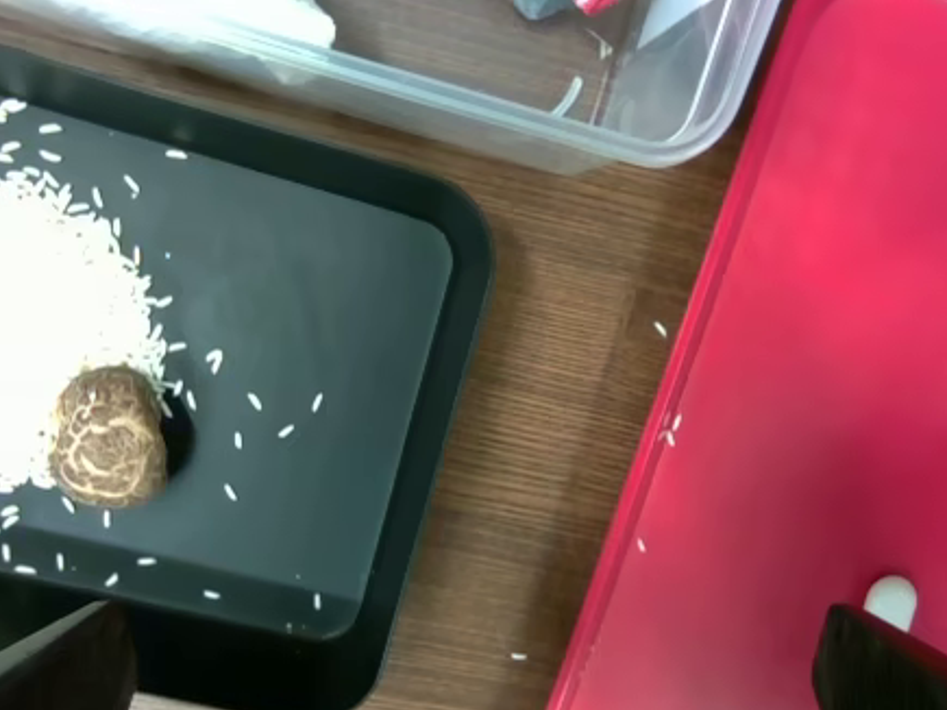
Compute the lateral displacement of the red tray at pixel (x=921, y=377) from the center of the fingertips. 7.1 inches right.
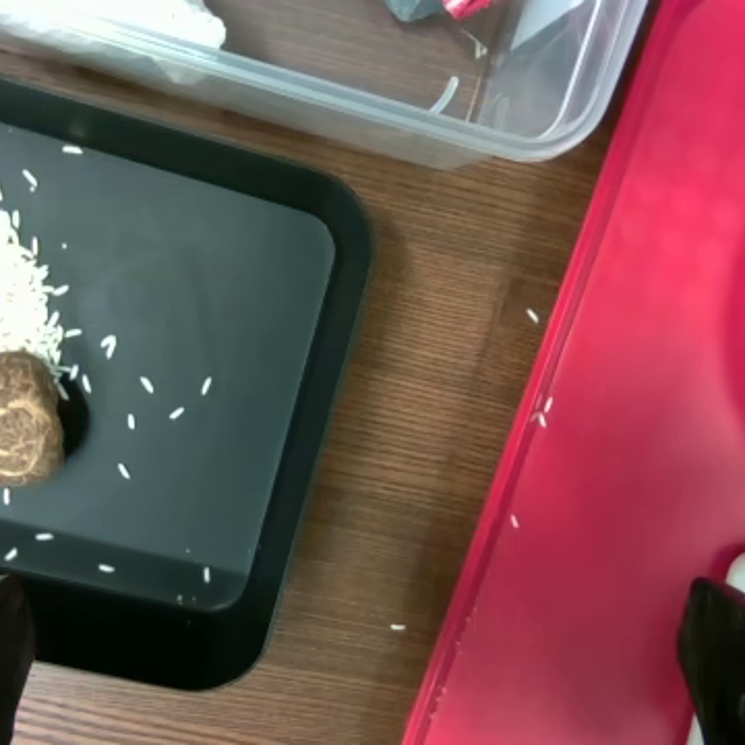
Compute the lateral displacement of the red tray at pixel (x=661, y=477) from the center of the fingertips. 5.1 inches right.
